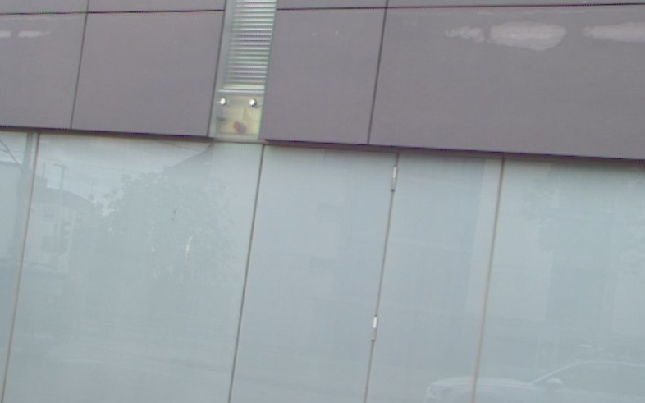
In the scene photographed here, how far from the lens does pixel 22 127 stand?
26.4 feet

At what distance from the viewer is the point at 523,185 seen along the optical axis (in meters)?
6.04

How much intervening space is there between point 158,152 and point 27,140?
1.58m

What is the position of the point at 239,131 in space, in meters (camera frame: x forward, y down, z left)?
(7.15, -0.57, 0.71)

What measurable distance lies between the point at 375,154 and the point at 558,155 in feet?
4.87

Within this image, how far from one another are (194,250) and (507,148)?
9.37ft

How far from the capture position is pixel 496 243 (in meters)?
6.05

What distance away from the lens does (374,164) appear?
21.6ft

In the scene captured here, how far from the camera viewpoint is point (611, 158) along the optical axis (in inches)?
224

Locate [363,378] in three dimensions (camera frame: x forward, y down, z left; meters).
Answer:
(6.29, 1.35, -0.33)

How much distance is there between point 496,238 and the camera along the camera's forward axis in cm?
606

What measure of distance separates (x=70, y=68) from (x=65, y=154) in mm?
775

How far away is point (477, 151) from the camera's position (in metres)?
6.10

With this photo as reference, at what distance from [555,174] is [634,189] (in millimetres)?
566

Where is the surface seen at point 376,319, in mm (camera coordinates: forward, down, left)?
(6317, 895, -424)

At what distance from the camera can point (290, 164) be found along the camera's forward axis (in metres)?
6.88

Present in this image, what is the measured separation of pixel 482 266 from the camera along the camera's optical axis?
608 centimetres
